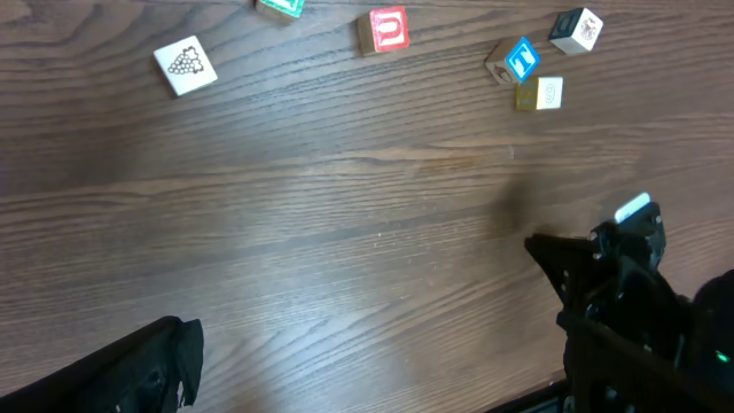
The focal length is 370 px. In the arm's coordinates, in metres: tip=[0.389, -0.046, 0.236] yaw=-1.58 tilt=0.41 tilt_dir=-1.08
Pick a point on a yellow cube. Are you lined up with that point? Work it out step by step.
Yellow cube: at (539, 93)
Where the gripper would land: (264, 177)
Error right in the picture: about 0.258 m
Error up in the picture: about 0.072 m
Picture right, in the arm's axes = (cos(yaw), sin(yaw)) = (cos(-1.58), sin(-1.58)) = (-0.009, -1.000)
Picture up, in the arm's axes = (-sin(yaw), cos(yaw)) = (1.000, -0.009)
Move = error right * picture right + error up * picture up = 0.258 * (-0.009, -1.000) + 0.072 * (1.000, -0.009) = (0.070, -0.259) m
Goal = tip + move = (0.389, -0.046) + (0.070, -0.259) = (0.459, -0.305) m
Distance to move = sqrt(0.070^2 + (-0.259)^2) = 0.268 m
Lined up (within 0.02 m)? 0.268 >= 0.02, so no
